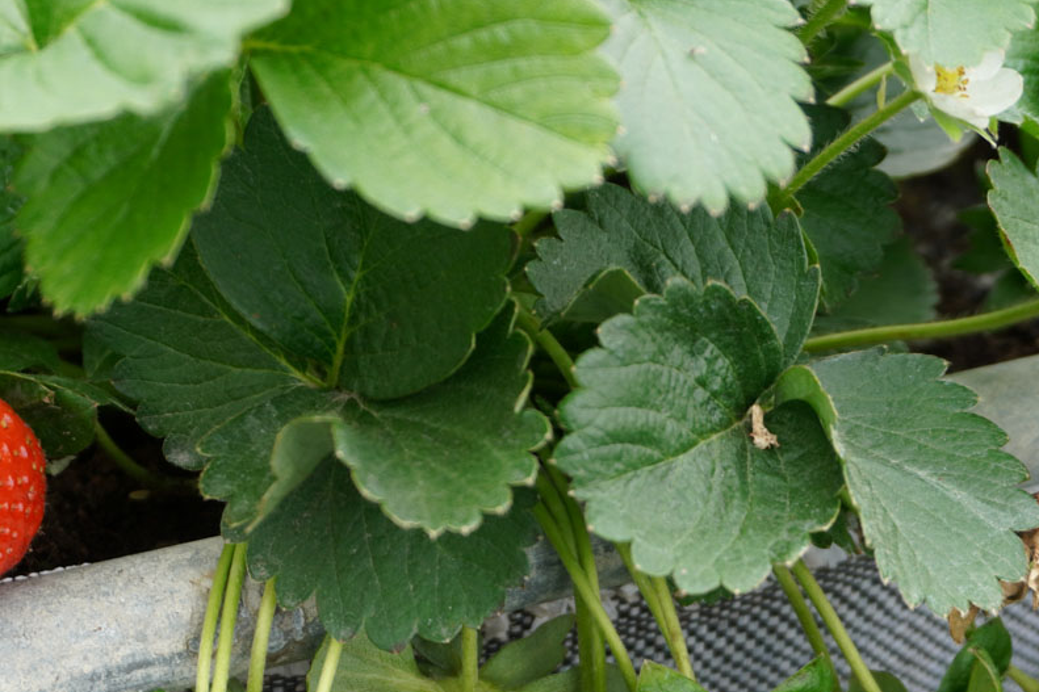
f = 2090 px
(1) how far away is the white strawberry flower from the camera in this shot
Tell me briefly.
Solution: Roughly 36.0 cm from the viewpoint.
